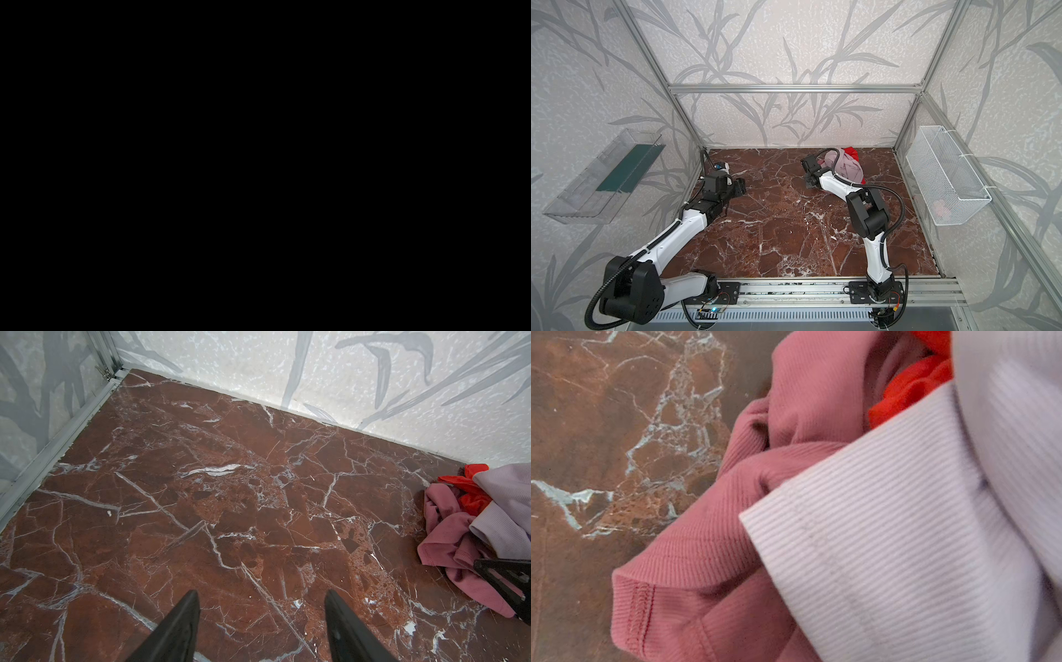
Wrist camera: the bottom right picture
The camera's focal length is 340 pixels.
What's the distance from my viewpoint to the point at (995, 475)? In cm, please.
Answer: Approx. 10 cm
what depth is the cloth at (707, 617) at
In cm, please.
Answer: Approx. 11 cm
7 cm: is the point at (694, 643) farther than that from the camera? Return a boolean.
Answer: True
